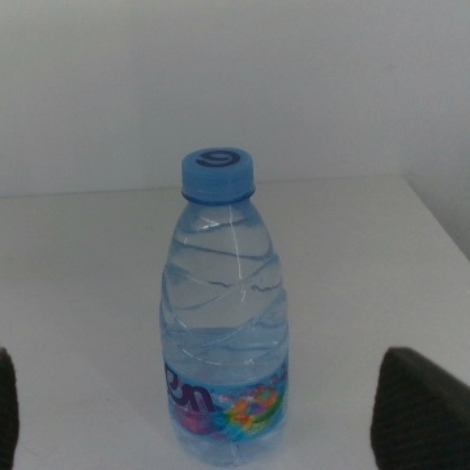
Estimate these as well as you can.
how much sideways and how much vertical for the gripper to target the blue cap
In millimetres, please. Use signs: + is right and down.

[15, -11]

Is the bottle on the left or right of the gripper as seen in the photo?

right

From the fingertips, how far forward (along the gripper axis) is the blue cap in millimetres?

139

How far is it, along the gripper's heading, from the fingertips to the bottle in millimetres?

138

